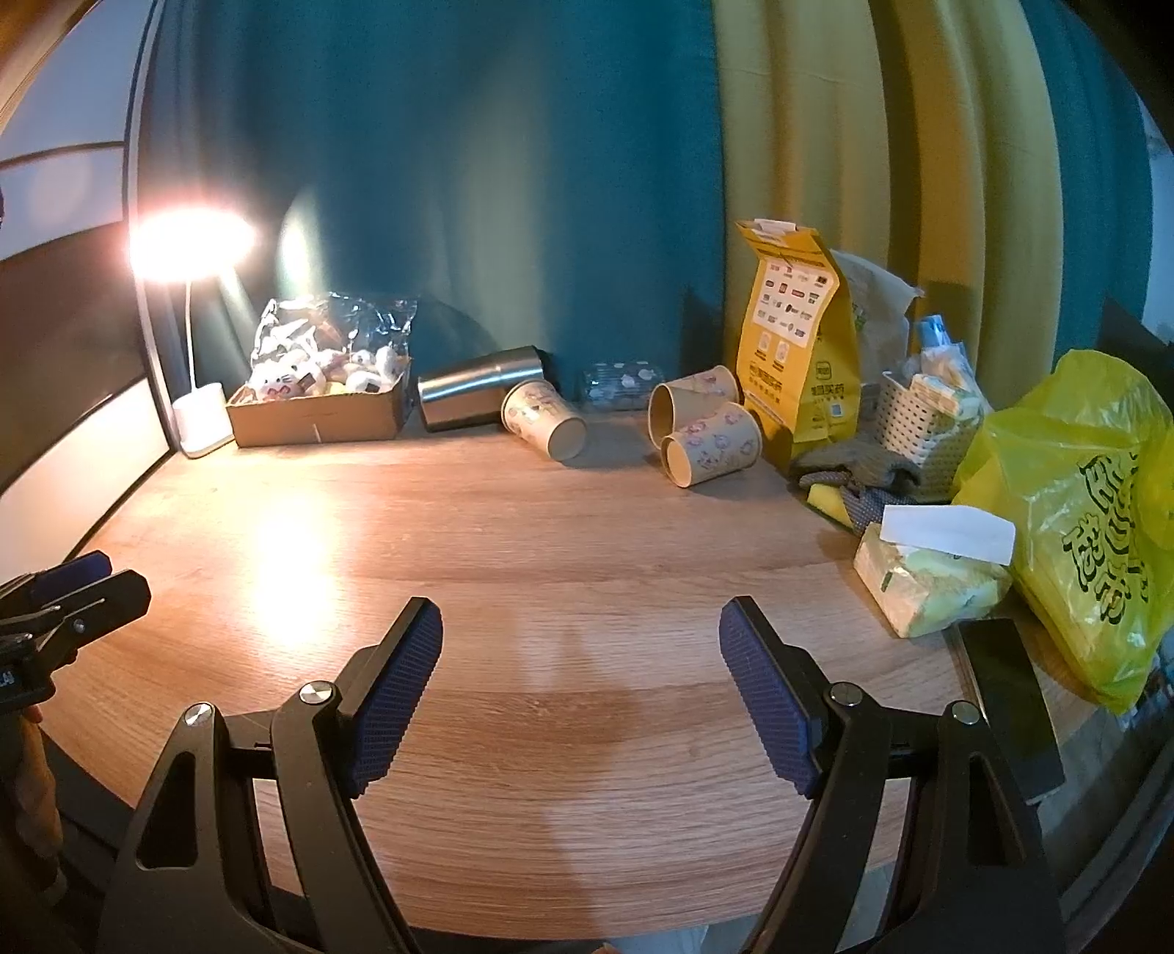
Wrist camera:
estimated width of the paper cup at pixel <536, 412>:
6 cm.
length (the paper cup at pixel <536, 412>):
10 cm.
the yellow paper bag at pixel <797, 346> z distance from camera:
40 cm.
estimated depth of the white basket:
37 cm.
